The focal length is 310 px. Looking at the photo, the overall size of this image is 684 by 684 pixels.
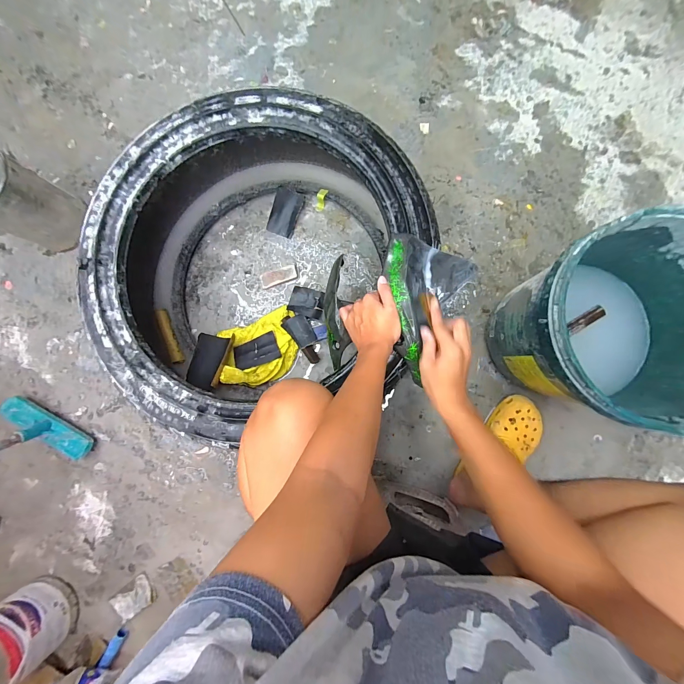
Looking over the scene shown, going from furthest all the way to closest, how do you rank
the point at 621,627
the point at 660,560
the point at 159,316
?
the point at 159,316 → the point at 660,560 → the point at 621,627

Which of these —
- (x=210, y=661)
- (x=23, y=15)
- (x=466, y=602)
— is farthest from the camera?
(x=23, y=15)

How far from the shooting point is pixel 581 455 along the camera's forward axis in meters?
0.711

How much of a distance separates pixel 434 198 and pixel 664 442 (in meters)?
0.781

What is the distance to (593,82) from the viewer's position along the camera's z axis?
0.780 meters

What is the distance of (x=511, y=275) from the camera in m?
0.753

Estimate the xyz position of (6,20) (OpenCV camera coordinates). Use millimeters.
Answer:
(-1037, -993, 945)

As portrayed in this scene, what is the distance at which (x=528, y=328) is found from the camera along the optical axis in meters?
0.529

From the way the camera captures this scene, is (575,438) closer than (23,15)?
Yes

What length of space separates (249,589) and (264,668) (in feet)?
0.124

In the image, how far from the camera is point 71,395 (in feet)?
2.619

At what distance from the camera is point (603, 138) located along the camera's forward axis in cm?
76.7

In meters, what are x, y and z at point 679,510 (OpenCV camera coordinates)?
(0.361, 0.180, 0.326)

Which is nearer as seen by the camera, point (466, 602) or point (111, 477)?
point (466, 602)

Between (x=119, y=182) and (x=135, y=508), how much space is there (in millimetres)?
750

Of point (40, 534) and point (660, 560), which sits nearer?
point (660, 560)

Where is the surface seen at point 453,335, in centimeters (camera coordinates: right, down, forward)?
(16.1, -0.9, 44.0)

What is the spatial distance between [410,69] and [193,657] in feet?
3.740

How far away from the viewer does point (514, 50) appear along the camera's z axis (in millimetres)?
804

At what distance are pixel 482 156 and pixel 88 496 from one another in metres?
1.329

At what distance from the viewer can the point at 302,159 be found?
0.763m

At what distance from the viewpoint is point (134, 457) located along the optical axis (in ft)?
2.524

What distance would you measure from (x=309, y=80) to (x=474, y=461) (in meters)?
1.018
